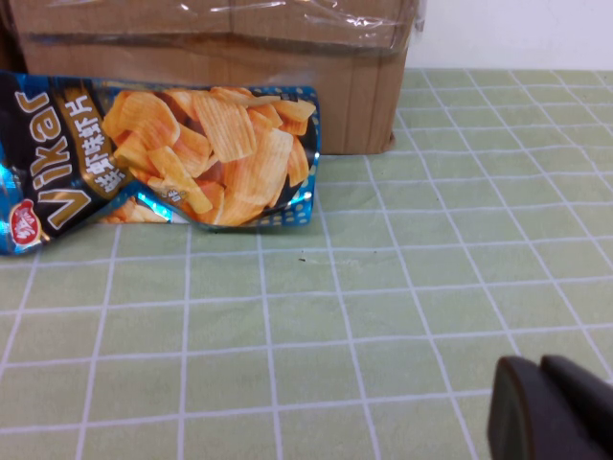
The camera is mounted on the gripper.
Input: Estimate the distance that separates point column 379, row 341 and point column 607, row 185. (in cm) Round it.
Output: Approximately 27 cm
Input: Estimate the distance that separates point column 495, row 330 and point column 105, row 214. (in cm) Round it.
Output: Approximately 26 cm
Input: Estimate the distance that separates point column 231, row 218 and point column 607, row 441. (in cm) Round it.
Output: Approximately 32 cm
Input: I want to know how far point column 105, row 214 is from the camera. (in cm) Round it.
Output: Approximately 39 cm
